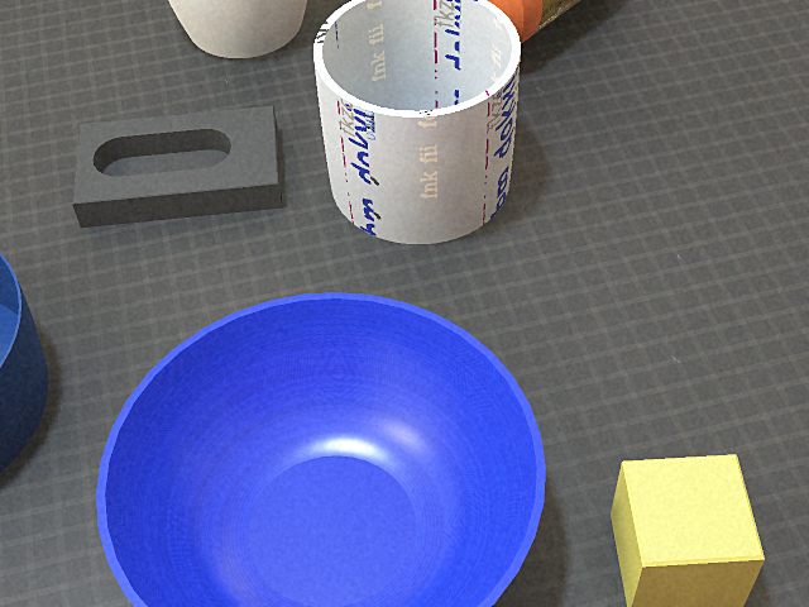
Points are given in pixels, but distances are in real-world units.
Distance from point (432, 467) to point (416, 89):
20.3 cm
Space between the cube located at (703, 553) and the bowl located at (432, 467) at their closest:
3.0 cm
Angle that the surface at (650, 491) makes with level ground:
0°
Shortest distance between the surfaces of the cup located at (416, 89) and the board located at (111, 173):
2.3 cm
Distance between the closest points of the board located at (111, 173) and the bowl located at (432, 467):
10.0 cm
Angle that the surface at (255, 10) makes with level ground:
81°
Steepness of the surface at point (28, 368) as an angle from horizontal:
88°
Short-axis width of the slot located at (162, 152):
2.7 cm
